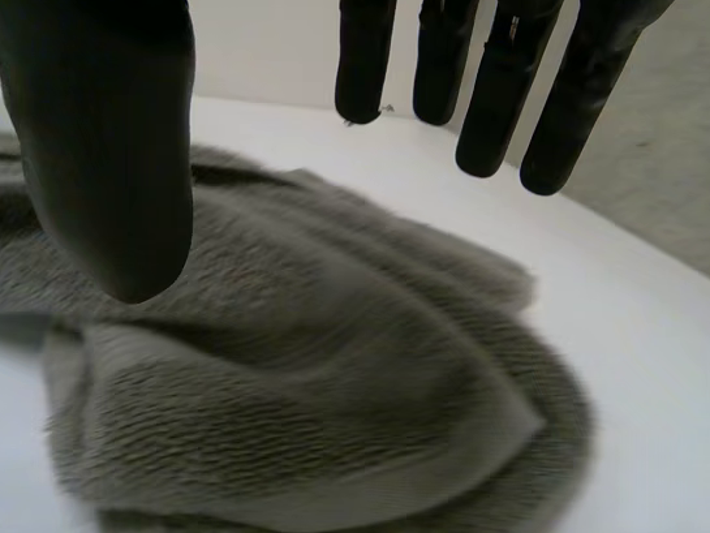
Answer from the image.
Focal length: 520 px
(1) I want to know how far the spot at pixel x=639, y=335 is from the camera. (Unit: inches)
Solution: Looks like 15.9 inches.
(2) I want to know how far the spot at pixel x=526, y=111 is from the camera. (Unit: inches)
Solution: Looks like 28.7 inches.
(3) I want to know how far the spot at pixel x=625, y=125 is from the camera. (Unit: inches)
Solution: Looks like 24.4 inches.
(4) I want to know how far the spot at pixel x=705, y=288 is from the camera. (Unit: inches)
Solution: Looks like 21.0 inches.
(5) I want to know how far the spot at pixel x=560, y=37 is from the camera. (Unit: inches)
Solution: Looks like 26.6 inches.
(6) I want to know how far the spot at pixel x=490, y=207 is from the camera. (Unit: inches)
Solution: Looks like 22.6 inches.
